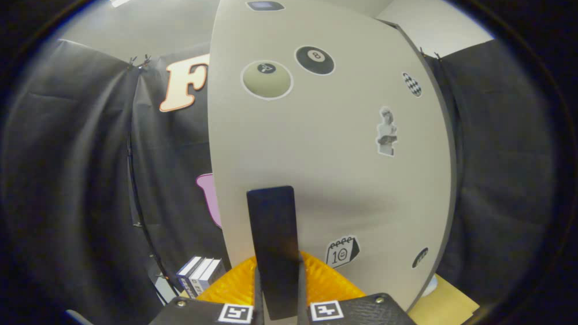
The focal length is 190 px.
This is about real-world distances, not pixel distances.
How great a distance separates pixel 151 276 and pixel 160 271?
0.072m

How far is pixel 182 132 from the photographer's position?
0.673 meters

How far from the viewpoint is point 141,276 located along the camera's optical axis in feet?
1.760

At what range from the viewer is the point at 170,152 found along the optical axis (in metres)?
0.675

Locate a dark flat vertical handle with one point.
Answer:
(271, 225)

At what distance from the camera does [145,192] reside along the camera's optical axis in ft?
2.168

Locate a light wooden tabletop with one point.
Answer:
[444,309]

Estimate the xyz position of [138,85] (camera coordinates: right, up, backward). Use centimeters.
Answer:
(-74.9, 48.3, -65.2)

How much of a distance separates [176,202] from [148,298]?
2.189 ft

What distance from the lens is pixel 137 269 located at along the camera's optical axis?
53.5 centimetres

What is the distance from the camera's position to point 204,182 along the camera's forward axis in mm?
678

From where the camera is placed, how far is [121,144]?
1.988 feet

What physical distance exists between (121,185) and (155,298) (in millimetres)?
705

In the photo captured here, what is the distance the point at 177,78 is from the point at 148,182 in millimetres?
544

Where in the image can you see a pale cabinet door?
[334, 155]

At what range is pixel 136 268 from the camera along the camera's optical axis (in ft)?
1.761

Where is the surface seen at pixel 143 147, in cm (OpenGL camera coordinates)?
(-64.9, 9.6, -66.4)
